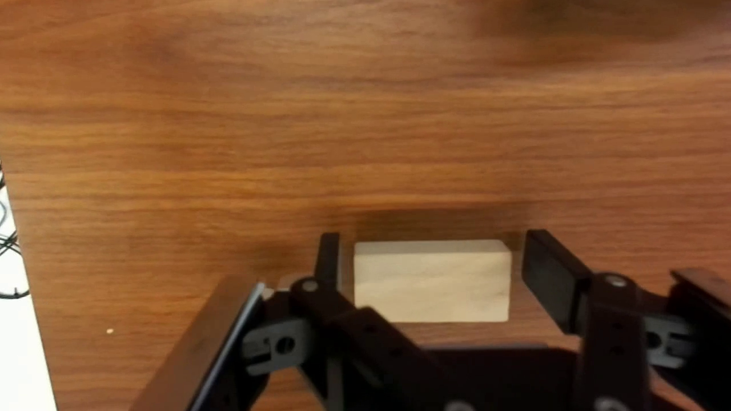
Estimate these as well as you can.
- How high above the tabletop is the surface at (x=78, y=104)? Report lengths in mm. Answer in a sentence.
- It's 0 mm up.
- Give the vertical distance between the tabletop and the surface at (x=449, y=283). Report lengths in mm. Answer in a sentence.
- It's 17 mm up.
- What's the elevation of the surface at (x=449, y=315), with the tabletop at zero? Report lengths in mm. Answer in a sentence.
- Its height is 18 mm.
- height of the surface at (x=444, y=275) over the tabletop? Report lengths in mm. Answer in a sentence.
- It's 17 mm up.
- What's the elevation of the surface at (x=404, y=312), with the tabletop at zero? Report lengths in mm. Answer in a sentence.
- It's 18 mm up.
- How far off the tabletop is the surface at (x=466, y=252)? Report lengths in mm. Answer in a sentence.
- It's 15 mm up.
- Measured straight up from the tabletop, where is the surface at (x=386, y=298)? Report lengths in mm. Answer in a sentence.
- It's 18 mm up.
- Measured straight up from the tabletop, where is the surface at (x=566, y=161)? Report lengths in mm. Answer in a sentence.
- It's 0 mm up.
